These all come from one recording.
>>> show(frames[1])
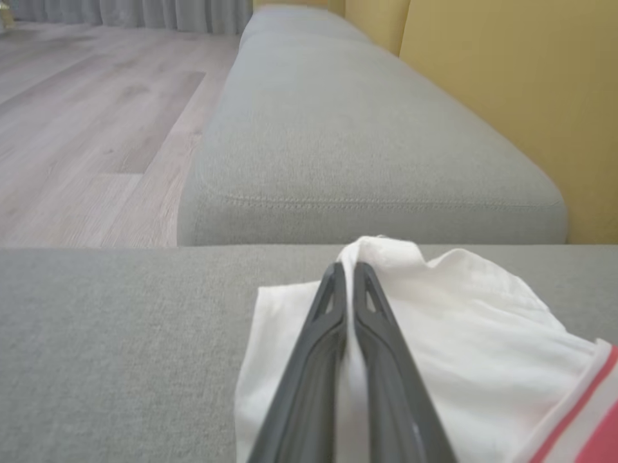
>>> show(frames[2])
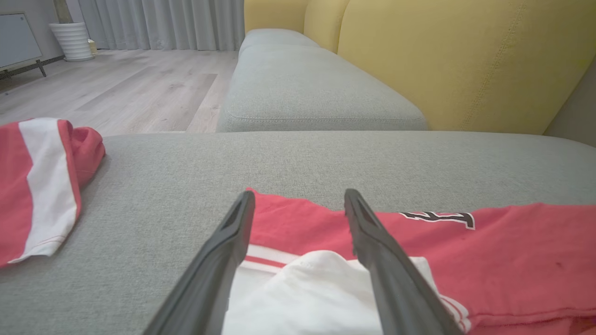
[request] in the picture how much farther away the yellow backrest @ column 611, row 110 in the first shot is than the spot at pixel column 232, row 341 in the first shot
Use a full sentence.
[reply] Compared with the spot at pixel column 232, row 341 in the first shot, the yellow backrest @ column 611, row 110 in the first shot is farther from the lens by 22.8 cm.
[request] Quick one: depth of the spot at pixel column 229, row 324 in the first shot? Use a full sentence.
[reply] Measured from the camera, the spot at pixel column 229, row 324 in the first shot is 18.5 cm away.
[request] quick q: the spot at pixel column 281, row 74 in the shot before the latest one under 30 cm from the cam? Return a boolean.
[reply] False
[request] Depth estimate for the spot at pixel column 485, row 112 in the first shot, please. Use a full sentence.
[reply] The range from the camera to the spot at pixel column 485, row 112 in the first shot is 68.3 cm.
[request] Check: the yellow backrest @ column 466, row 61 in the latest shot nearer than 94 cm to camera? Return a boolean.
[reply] True
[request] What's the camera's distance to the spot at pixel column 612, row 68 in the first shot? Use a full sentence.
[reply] The camera's distance to the spot at pixel column 612, row 68 in the first shot comes out to 40.4 cm.
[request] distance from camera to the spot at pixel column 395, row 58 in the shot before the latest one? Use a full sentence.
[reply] Seen from the camera, the spot at pixel column 395, row 58 in the shot before the latest one lies at a depth of 104.6 cm.
